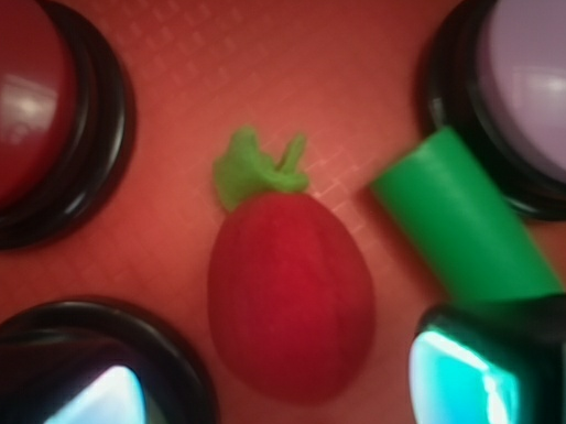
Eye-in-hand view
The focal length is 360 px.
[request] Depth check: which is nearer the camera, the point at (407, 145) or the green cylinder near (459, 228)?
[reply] The green cylinder near (459, 228) is in front.
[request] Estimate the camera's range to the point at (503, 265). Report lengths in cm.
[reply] Estimated at 9.8 centimetres.
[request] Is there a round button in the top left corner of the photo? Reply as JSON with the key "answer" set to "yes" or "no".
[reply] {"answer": "yes"}
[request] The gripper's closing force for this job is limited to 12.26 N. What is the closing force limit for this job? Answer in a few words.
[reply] 12.26 N
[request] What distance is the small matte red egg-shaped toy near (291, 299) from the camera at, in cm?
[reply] 7.6 centimetres from the camera.
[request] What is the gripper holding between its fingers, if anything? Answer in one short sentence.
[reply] The gripper is not holding anything between its fingers.
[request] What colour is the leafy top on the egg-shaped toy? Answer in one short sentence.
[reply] The leafy top is light green.
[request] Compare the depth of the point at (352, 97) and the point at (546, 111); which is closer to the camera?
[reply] Should be the point at (546, 111).
